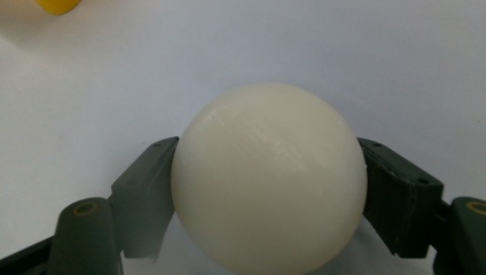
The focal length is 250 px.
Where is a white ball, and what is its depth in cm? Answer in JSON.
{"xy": [268, 167], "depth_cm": 6.5}
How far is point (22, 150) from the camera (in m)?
0.134
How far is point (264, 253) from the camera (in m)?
0.063
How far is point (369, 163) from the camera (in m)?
0.080
